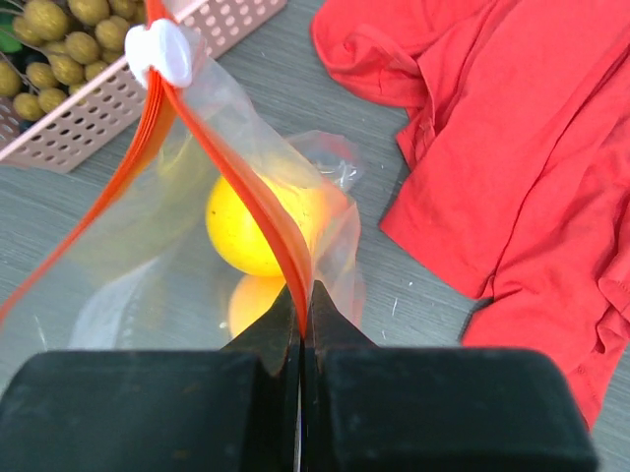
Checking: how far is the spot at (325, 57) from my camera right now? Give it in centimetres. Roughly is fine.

In camera coordinates, the spot at (325, 57) has a depth of 34cm.

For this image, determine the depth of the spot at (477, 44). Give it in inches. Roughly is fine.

The distance from the camera to the spot at (477, 44) is 13in.

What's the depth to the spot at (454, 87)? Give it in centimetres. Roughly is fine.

The spot at (454, 87) appears at a camera distance of 33cm.

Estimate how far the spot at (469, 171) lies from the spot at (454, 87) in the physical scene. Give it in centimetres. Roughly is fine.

Measured point to point, the spot at (454, 87) and the spot at (469, 171) are 7cm apart.

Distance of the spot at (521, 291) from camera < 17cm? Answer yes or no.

no

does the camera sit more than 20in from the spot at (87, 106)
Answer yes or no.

no

